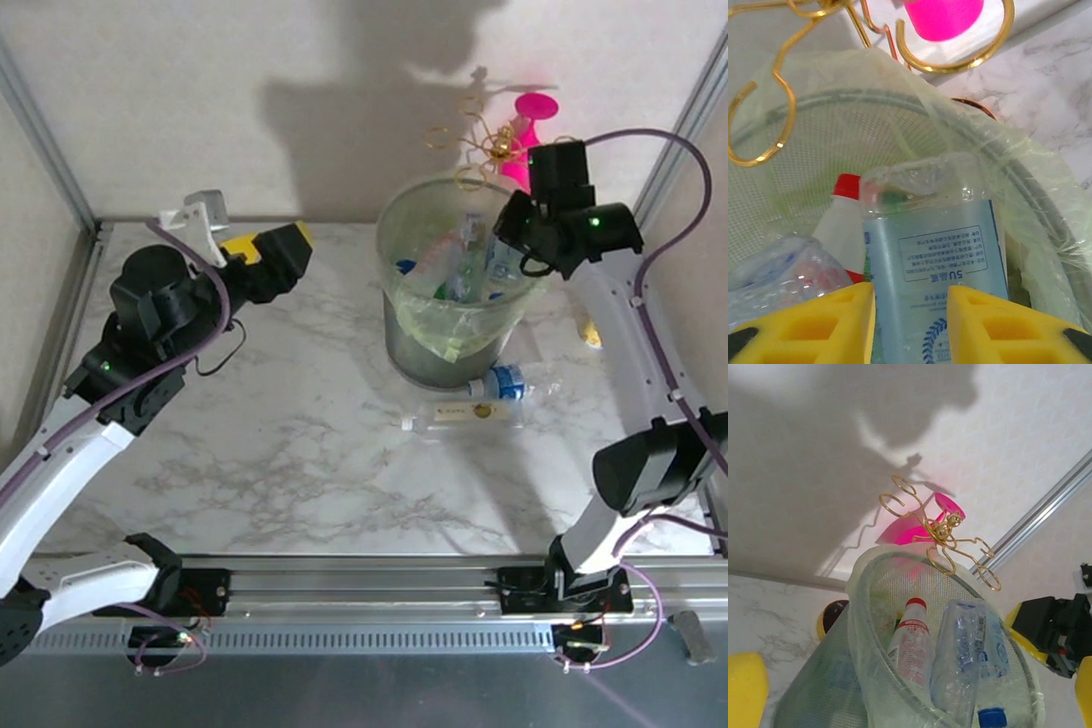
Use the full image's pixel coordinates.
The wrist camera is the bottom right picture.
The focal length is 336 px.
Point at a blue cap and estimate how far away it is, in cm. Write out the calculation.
Position in the image: (992, 716)
Edges: (978, 720), (1005, 717)
Span in the image = sqrt((1005 - 978)^2 + (720 - 717)^2) = 27 px
True span ≈ 3.0 cm
Depth = focal length * true span / span in the image = 336 * 3.0 / 27 = 37.3 cm
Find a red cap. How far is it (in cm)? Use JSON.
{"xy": [916, 602], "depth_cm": 47.2}
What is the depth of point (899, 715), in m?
0.283
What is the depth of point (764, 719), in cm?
46.7
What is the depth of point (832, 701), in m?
0.356
